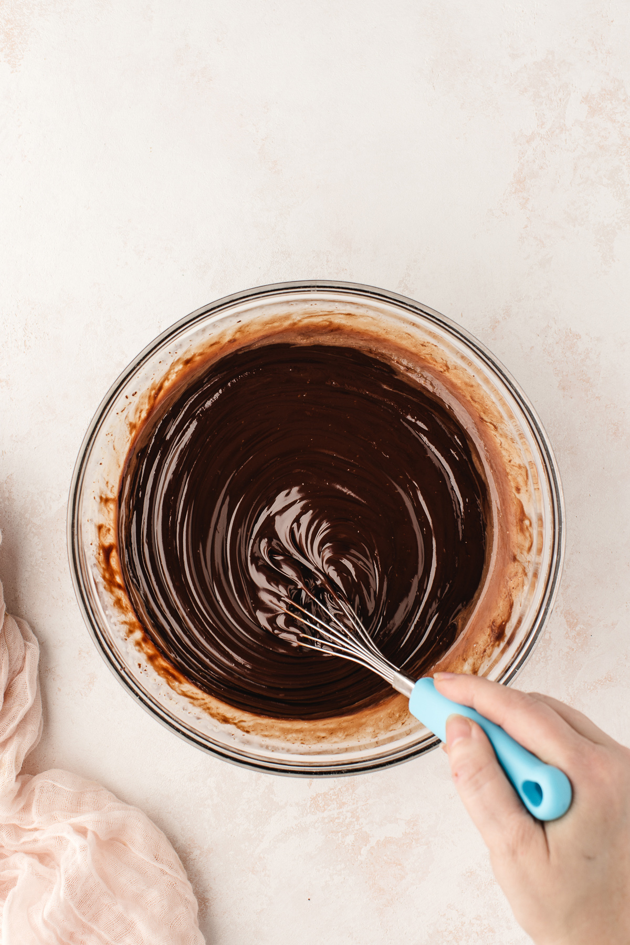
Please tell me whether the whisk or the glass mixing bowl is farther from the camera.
glass mixing bowl
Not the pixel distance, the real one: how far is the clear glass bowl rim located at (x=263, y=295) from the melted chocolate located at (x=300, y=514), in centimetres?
12.3
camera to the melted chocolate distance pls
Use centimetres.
43.7
